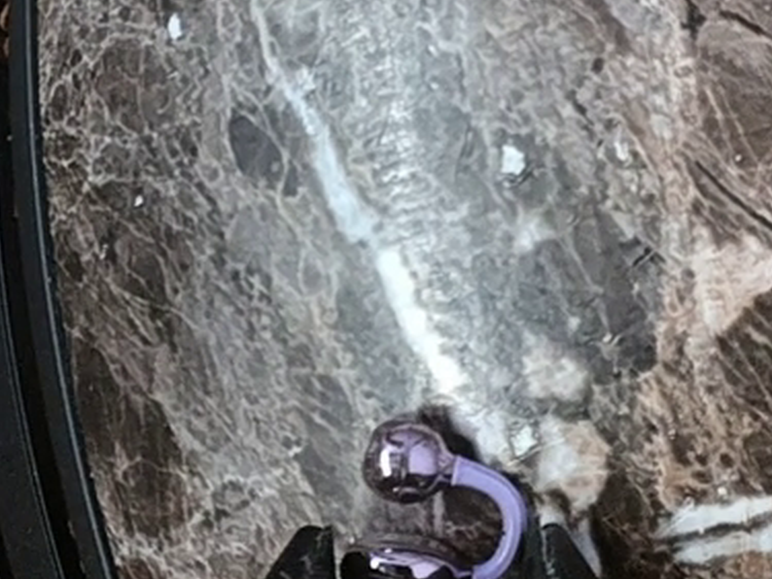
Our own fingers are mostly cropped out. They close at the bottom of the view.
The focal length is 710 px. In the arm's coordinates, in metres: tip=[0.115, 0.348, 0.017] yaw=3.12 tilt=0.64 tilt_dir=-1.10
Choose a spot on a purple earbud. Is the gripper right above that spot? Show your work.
Purple earbud: pixel (406, 577)
Where the gripper would land: (427, 558)
Error right in the image ≈ 0.000 m
Error up in the image ≈ 0.000 m
Image right, in the arm's axes = (cos(yaw), sin(yaw)) = (cos(3.12), sin(3.12)) = (-1.000, 0.022)
Image up, in the arm's axes = (-sin(yaw), cos(yaw)) = (-0.022, -1.000)
Move = error right × image right + error up × image up = 0.000 × (-1.000, 0.022) + 0.000 × (-0.022, -1.000) = (0.000, 0.000) m
Goal = tip + move = (0.115, 0.348) + (0.000, 0.000) = (0.115, 0.348) m
Length of the move = √(0.000² + 0.000²) = 0.000 m
Lined up (within 0.02 m)? 0.000 < 0.02, so yes
